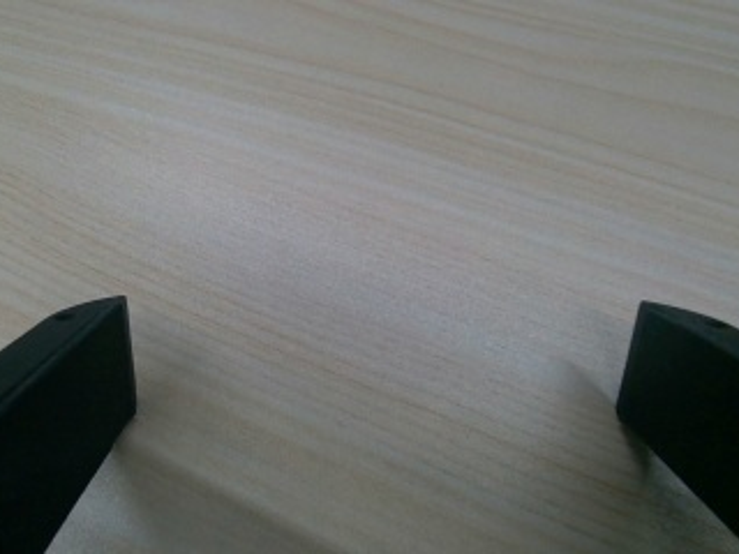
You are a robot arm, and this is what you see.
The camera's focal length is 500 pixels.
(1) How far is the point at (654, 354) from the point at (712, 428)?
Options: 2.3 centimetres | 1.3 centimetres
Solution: 1.3 centimetres
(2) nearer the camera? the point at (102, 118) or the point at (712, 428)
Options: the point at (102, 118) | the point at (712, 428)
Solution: the point at (712, 428)
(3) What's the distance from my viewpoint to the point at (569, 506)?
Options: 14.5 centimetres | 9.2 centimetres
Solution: 9.2 centimetres
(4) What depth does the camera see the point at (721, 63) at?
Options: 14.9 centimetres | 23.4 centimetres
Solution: 14.9 centimetres
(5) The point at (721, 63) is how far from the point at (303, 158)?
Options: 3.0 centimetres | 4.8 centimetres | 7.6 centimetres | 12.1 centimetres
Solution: 12.1 centimetres
